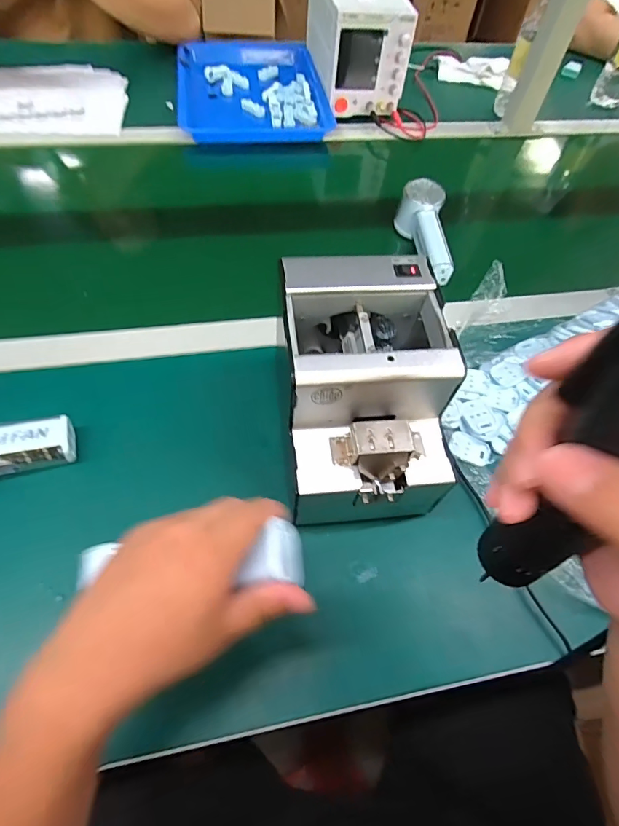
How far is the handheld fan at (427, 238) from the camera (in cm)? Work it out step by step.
Opposite edges: (425, 178), (437, 284)
Real span: about 14.3 cm
Span in the image = sqrt((437 - 425)^2 + (284 - 178)^2) = 107 px
Focal length: about 450 px
Depth = focal length * real span / span in the image = 450 * 14.3 / 107 = 60.1 cm
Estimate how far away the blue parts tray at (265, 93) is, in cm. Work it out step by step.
Opposite edges: (176, 109), (332, 110)
Real span: about 29.0 cm
Span in the image = sqrt((332 - 176)^2 + (110 - 109)^2) = 156 px
Depth = focal length * real span / span in the image = 450 * 29.0 / 156 = 83.7 cm
